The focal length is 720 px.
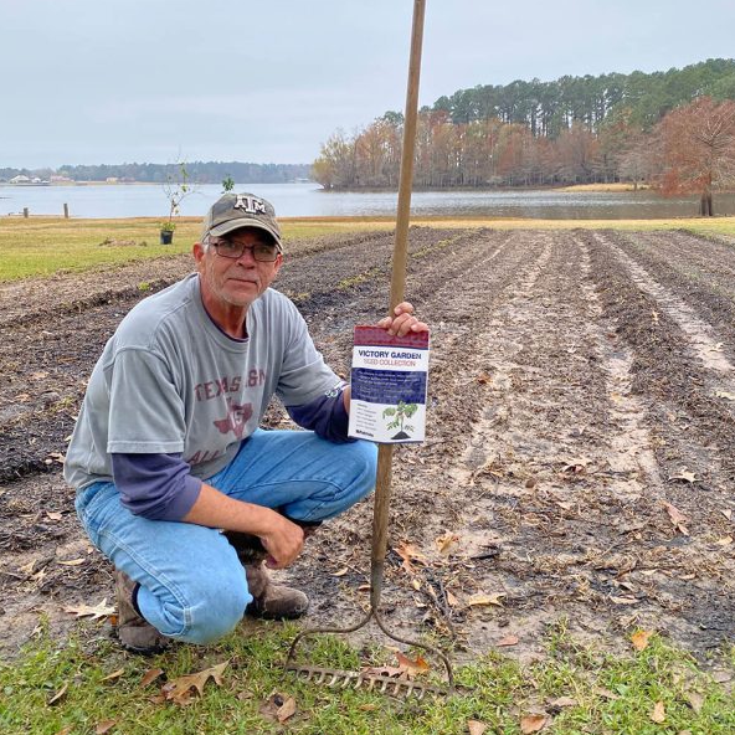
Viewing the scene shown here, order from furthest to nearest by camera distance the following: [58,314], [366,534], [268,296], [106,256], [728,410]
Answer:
[106,256] → [58,314] → [728,410] → [366,534] → [268,296]

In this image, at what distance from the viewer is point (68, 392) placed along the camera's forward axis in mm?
6208

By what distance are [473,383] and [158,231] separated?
79.9ft

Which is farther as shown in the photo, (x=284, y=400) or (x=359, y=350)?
(x=284, y=400)

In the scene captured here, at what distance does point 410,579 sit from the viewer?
11.0ft

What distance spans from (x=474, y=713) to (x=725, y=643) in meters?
1.11

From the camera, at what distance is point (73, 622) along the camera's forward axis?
9.96ft

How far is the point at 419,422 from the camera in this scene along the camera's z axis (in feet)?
8.73

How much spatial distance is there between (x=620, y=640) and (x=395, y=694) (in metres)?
0.96

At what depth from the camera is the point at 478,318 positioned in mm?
9560

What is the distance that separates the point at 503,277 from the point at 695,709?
38.0 ft

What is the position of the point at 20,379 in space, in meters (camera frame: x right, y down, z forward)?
(-3.21, 0.11, 6.71)

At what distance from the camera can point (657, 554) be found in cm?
354

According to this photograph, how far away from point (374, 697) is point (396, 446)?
8.25 feet

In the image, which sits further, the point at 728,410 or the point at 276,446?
the point at 728,410

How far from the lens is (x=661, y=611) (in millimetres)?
3093

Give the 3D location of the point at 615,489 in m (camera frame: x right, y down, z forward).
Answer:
(1.47, 0.72, 4.29)

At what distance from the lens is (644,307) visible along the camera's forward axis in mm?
9603

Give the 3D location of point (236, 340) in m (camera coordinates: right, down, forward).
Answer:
(-0.48, -0.10, 2.67)

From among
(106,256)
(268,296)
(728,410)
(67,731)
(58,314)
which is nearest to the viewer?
(67,731)

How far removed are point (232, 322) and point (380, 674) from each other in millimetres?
1428

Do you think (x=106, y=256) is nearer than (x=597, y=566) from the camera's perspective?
No

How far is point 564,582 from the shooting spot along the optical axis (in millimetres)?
3328
